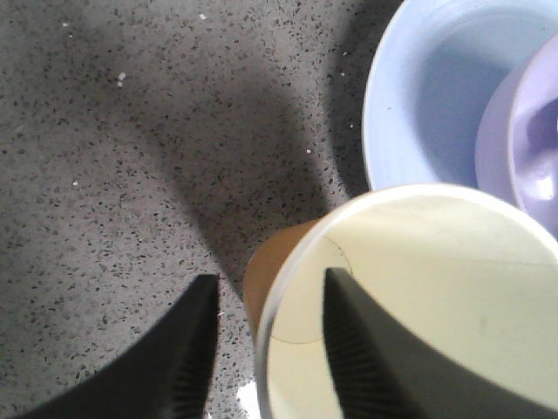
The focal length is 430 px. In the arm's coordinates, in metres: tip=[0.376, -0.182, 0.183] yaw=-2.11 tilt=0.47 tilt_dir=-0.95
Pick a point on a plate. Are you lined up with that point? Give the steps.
Plate: pixel (446, 52)
Spot straight below the gripper: (270, 298)
Error right in the image ≈ 0.117 m
Error up in the image ≈ 0.113 m
Image right, in the arm's axes = (cos(yaw), sin(yaw)) = (cos(-2.11), sin(-2.11)) = (-0.513, -0.858)
Image up, in the arm's axes = (-sin(yaw), cos(yaw)) = (0.858, -0.513)
Move = error right × image right + error up × image up = 0.117 × (-0.513, -0.858) + 0.113 × (0.858, -0.513) = (0.037, -0.158) m
Goal = tip + move = (0.376, -0.182) + (0.037, -0.158) = (0.413, -0.340) m
Distance to move = √(0.037² + (-0.158)²) = 0.162 m
Lined up (within 0.02 m)? 0.162 ≥ 0.02, so no
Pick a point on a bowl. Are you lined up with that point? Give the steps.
Bowl: pixel (526, 178)
Spot straight below the gripper: (270, 298)
Error right in the image ≈ 0.163 m
Error up in the image ≈ 0.045 m
Image right, in the arm's axes = (cos(yaw), sin(yaw)) = (cos(-2.11), sin(-2.11)) = (-0.513, -0.858)
Image up, in the arm's axes = (-sin(yaw), cos(yaw)) = (0.858, -0.513)
Move = error right × image right + error up × image up = 0.163 × (-0.513, -0.858) + 0.045 × (0.858, -0.513) = (-0.045, -0.163) m
Goal = tip + move = (0.376, -0.182) + (-0.045, -0.163) = (0.331, -0.345) m
Distance to move = √((-0.045)² + (-0.163)²) = 0.169 m
Lined up (within 0.02 m)? 0.169 ≥ 0.02, so no
